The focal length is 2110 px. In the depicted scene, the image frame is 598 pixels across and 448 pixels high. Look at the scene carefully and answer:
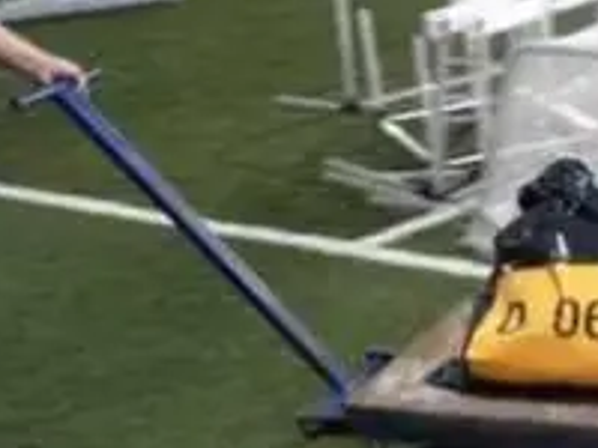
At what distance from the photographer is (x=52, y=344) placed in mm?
4581

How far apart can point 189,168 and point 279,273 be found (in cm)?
127

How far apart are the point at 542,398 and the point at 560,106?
2049mm

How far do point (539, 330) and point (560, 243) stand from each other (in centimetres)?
14

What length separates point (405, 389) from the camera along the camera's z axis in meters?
3.09

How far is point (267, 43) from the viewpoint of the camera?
834 cm

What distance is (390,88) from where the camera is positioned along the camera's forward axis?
735 cm

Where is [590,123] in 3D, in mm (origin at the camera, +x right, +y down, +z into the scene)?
(683, -236, 4924)

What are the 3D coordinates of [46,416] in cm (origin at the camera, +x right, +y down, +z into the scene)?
(-49, 37, 412)

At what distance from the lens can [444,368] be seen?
315 cm

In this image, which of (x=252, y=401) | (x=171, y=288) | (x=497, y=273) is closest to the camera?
(x=497, y=273)

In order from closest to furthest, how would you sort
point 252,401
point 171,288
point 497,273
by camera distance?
point 497,273, point 252,401, point 171,288

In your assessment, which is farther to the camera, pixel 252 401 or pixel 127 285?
pixel 127 285

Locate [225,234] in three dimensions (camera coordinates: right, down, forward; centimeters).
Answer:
(-18, 3, 535)

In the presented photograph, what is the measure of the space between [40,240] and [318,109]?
5.38ft

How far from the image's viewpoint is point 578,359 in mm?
2951

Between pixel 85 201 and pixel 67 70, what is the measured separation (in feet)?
8.29

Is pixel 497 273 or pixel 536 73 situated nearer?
pixel 497 273

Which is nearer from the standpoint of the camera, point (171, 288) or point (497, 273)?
point (497, 273)

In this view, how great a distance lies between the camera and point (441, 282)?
4.77 m

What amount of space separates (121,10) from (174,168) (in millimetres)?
3252

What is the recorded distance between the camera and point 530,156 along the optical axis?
4.97 meters

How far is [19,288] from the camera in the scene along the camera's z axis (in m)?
5.04
